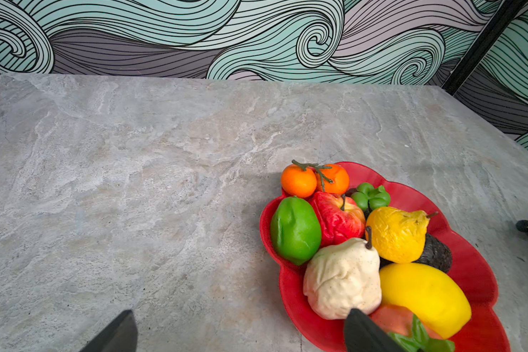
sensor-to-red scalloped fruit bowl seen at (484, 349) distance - 21.8 centimetres
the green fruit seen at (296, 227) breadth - 5.4 centimetres
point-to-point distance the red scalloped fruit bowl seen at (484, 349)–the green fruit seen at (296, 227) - 19.5 centimetres
